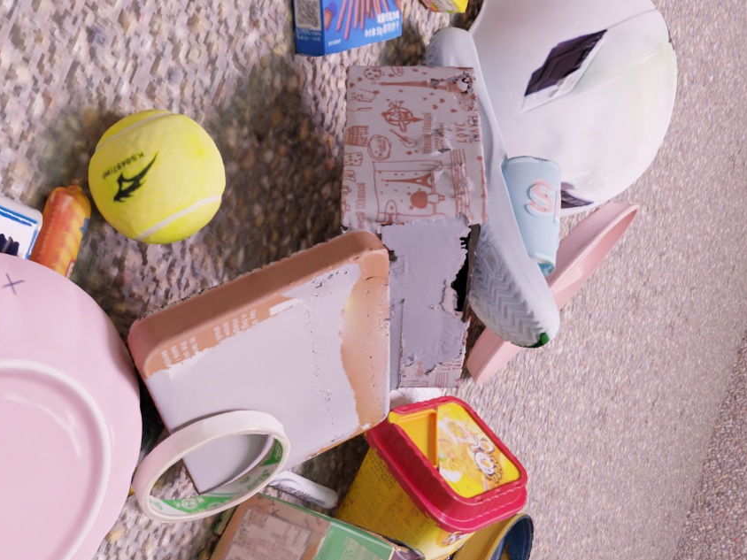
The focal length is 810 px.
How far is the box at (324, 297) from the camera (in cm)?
47.7
